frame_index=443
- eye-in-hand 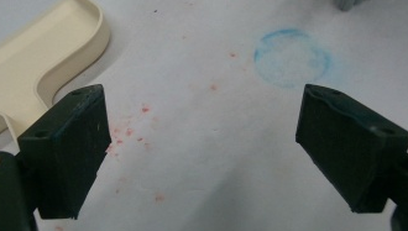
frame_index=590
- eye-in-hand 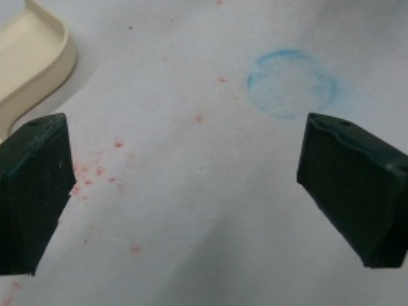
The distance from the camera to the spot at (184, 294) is 13.1 centimeters.
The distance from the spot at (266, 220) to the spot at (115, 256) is 6.9 centimeters.
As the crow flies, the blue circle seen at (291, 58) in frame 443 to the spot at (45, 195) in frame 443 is 15.4 centimeters.
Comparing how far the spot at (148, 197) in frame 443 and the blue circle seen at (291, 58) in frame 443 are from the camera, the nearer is the spot at (148, 197) in frame 443.
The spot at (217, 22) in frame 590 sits 21.3 centimeters from the camera.
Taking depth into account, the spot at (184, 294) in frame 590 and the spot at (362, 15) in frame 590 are 18.5 centimeters apart.
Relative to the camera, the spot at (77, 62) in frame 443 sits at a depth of 18.9 centimeters.
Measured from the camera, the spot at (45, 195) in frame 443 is 7.3 centimeters away.
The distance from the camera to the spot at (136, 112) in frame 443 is 17.2 centimeters.
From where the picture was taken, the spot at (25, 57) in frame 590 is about 22.0 centimeters away.
